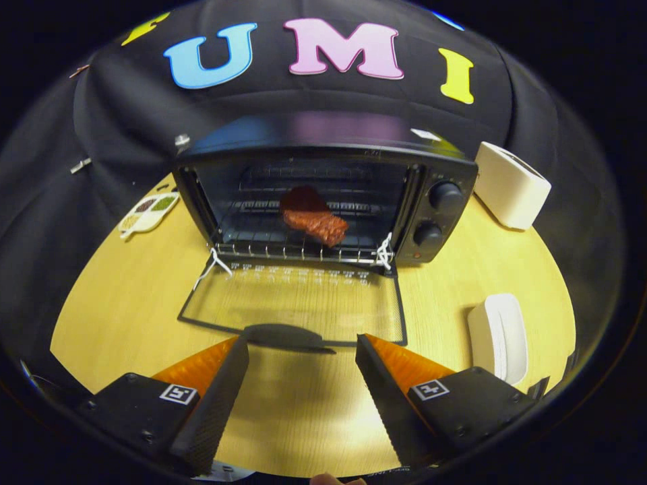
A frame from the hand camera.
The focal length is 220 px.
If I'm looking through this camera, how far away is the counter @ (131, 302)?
10.0in
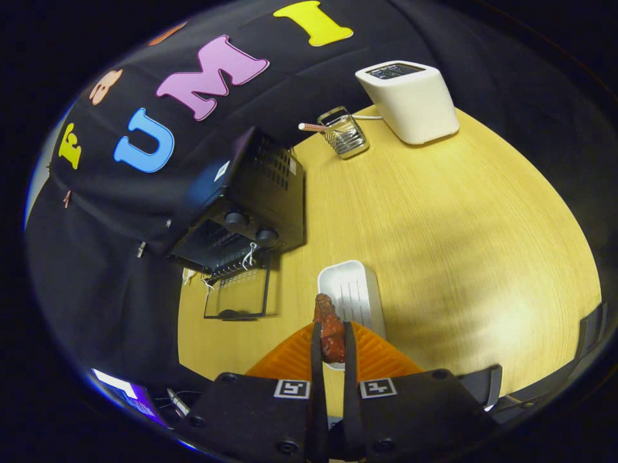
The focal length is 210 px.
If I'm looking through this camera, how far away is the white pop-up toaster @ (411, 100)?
8.4in
